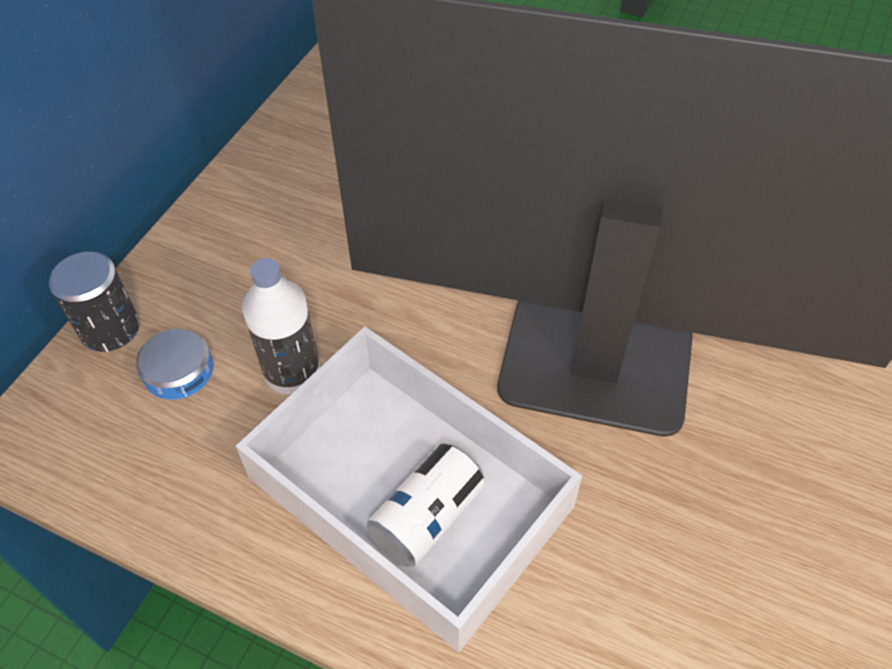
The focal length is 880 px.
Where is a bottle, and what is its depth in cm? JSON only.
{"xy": [280, 328], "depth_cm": 93.6}
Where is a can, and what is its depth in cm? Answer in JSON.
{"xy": [175, 363], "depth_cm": 102.6}
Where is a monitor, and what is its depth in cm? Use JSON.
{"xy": [615, 190], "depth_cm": 82.8}
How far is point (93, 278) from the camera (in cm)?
100.5
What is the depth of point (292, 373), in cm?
100.6
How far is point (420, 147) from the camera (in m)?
0.84
